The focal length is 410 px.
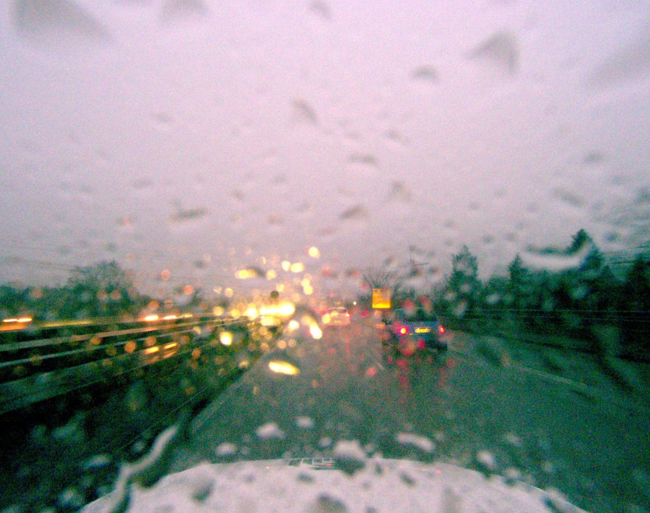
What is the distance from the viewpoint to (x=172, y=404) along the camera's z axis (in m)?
5.86

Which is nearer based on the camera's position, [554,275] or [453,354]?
[453,354]

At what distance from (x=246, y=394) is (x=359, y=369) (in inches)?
2546

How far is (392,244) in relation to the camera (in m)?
70.7

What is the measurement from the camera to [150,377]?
5866 mm

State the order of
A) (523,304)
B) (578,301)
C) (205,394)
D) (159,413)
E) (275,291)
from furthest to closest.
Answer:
(275,291)
(523,304)
(578,301)
(205,394)
(159,413)

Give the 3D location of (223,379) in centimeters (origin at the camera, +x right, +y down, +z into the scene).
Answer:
(-212, 252, 812)

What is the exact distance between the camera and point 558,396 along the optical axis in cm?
650

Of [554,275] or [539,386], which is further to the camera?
[554,275]

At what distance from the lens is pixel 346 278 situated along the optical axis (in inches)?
2808

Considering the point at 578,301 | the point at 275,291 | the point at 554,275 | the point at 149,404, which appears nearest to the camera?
the point at 149,404

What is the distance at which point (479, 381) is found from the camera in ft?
36.7

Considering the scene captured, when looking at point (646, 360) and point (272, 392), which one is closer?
point (272, 392)

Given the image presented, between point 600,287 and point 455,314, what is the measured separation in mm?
11343

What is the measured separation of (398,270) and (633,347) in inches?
2331

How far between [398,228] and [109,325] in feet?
213

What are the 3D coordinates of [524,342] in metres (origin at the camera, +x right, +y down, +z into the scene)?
(8.01, 3.46, 16.30)

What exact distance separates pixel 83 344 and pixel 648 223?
23.8 meters

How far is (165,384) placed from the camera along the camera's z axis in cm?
720

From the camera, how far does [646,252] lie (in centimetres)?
1893

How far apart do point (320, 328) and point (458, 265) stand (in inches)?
597

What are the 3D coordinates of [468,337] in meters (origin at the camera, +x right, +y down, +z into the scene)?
(4.07, 2.29, 11.49)

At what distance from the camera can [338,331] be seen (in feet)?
84.9
